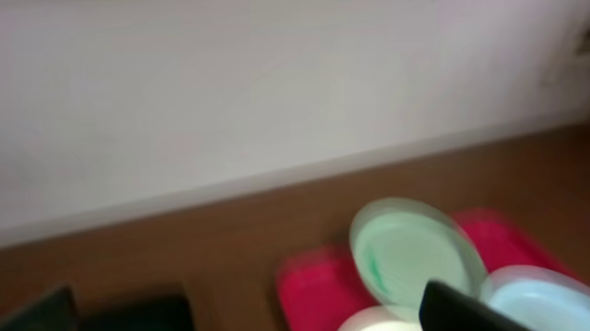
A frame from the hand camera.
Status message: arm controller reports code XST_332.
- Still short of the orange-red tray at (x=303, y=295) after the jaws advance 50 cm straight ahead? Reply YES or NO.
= NO
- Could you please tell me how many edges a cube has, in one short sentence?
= A cube has twelve edges.
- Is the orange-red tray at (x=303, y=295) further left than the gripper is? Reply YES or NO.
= NO
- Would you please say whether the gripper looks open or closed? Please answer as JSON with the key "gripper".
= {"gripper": "open"}
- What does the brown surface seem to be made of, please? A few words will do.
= Possibly wood or wood laminate.
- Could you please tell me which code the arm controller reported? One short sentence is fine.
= The arm controller reported code XST_332.
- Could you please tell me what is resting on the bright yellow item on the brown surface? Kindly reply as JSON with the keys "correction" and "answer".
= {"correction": "The item on the brown surface is pinkish-red, not bright yellow.", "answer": "Pale, round, cup-like or lid-like objects appear to be on it."}
